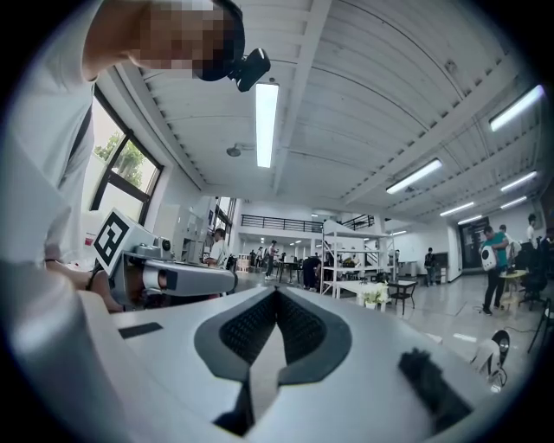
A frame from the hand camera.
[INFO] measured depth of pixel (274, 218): 544 centimeters
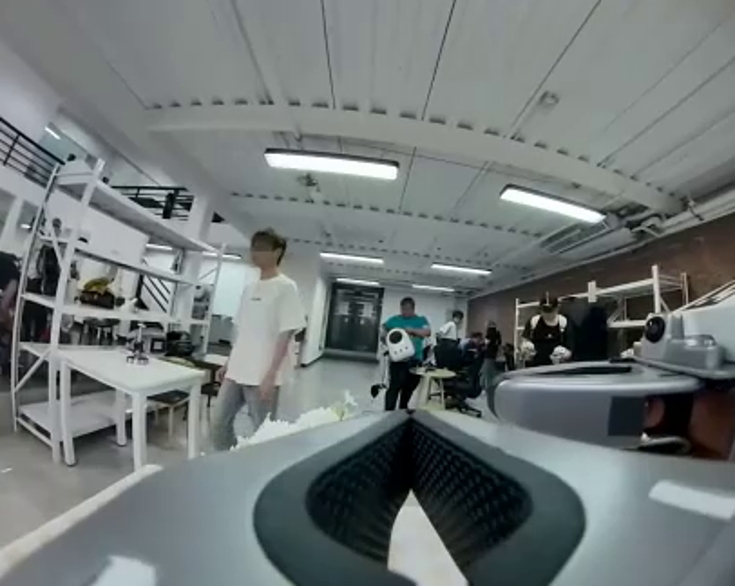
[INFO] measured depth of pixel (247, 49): 151 centimeters
